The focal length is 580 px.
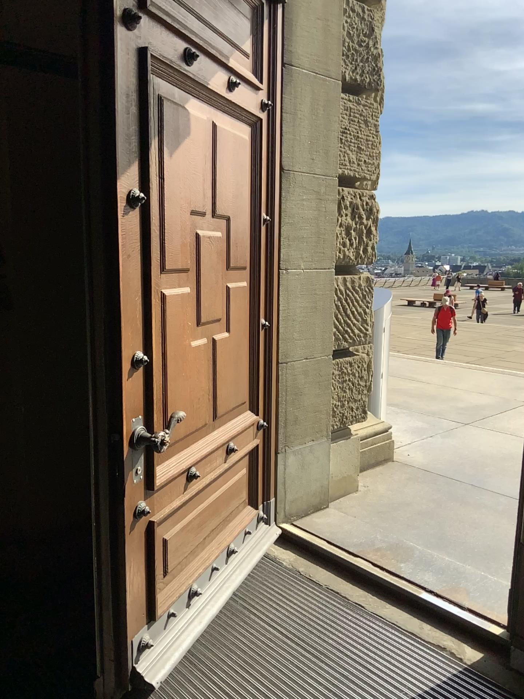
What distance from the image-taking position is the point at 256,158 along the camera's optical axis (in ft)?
9.04

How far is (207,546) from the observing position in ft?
8.39

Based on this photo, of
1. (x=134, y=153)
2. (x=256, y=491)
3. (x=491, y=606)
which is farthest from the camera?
(x=256, y=491)

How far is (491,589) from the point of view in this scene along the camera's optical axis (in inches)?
101

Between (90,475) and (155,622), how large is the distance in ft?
2.08

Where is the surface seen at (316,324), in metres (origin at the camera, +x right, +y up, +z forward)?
(0.32, 0.10, 3.34)

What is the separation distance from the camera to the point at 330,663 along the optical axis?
2.25 m

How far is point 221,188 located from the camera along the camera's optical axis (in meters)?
2.44

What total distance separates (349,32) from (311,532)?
9.17 feet

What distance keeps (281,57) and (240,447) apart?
76.5 inches

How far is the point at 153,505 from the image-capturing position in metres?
2.03

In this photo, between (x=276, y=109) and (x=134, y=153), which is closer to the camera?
(x=134, y=153)

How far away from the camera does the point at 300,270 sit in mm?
3188

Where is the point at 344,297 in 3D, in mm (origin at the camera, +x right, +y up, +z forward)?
(500, 266, 3504)

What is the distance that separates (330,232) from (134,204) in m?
1.67

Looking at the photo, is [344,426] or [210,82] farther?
[344,426]

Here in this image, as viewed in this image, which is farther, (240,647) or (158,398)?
(240,647)

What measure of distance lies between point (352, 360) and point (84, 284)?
1715 millimetres

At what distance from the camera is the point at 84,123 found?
2.67 metres

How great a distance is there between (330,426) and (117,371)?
1.97 metres

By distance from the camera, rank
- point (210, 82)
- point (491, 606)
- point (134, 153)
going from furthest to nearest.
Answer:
point (491, 606), point (210, 82), point (134, 153)

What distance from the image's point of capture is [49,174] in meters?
2.63

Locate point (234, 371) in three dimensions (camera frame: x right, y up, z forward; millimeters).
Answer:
(-124, -139, 2742)
